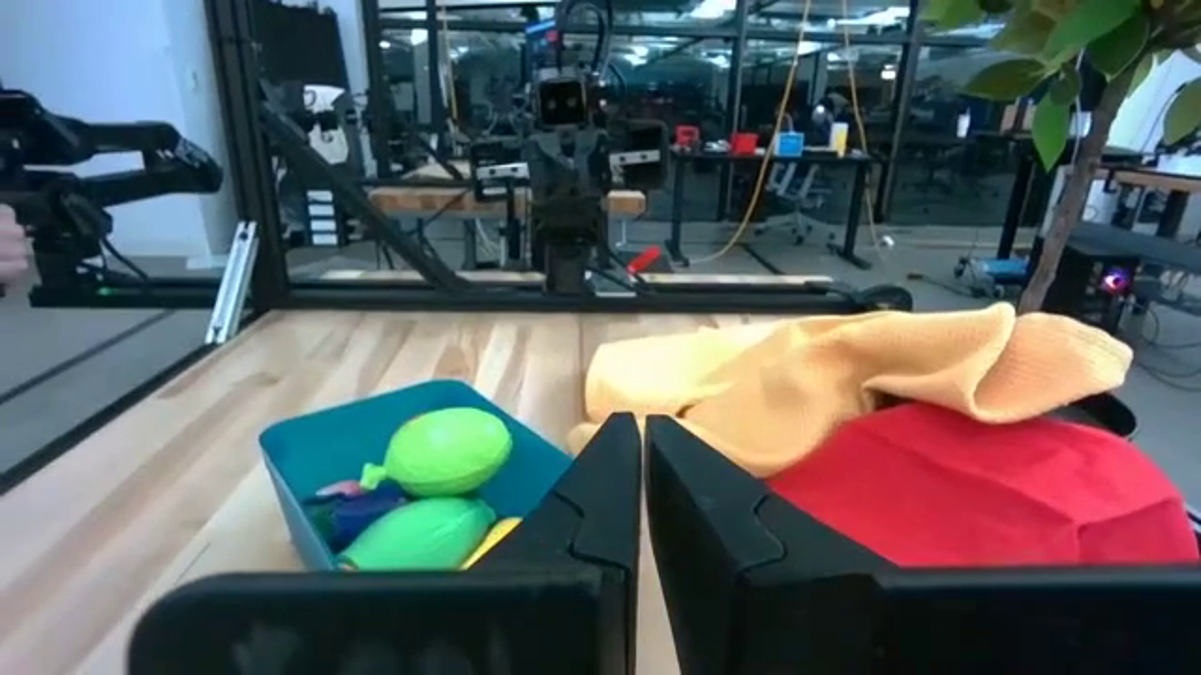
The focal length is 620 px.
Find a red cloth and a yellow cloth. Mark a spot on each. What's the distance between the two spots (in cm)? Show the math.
Red cloth: pixel (952, 490), depth: about 26.9 cm
Yellow cloth: pixel (760, 383), depth: about 38.3 cm
Difference in the image plane: about 6.7 cm
Depth difference = 38.3 - 26.9 = 11.4 cm
Distance = sqrt(difference in the image plane^2 + depth difference^2) = sqrt(6.7^2 + 11.4^2) = 13.2 cm
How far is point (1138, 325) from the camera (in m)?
3.361
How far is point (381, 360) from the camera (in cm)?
60.2
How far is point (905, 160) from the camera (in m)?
4.710
